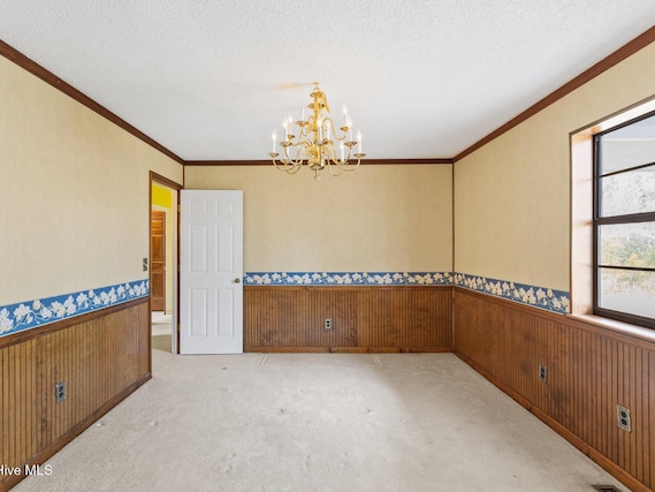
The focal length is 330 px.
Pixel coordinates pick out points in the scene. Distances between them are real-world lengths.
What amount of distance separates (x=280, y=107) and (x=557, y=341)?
2.82m

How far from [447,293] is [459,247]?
2.08ft

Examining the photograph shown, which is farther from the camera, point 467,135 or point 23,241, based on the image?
point 467,135

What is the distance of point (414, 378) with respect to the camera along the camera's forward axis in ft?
11.3

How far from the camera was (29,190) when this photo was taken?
197 centimetres

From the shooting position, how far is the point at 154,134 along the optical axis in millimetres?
3284

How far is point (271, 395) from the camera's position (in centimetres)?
300

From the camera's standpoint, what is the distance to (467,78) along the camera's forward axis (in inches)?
89.7

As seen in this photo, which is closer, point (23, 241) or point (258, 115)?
point (23, 241)

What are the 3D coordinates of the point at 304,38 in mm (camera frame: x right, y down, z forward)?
(-130, -1143, 1796)

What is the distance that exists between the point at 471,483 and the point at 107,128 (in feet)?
12.2

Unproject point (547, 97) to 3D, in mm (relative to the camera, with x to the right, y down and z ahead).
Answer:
(1687, -1145, 2575)

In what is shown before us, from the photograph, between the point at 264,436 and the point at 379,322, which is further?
the point at 379,322

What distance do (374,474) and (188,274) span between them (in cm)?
315

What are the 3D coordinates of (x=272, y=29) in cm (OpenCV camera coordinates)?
(-30, -115, 172)

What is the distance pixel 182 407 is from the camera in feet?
9.10

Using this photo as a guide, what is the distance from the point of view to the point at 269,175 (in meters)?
4.36

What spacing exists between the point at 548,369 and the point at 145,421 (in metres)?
3.19

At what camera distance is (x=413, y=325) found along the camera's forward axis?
171 inches

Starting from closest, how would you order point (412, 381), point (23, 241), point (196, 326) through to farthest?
point (23, 241) < point (412, 381) < point (196, 326)

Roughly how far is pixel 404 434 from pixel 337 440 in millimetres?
495

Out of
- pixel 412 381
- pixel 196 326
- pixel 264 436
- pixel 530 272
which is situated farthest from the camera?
pixel 196 326

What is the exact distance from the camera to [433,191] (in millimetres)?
4396
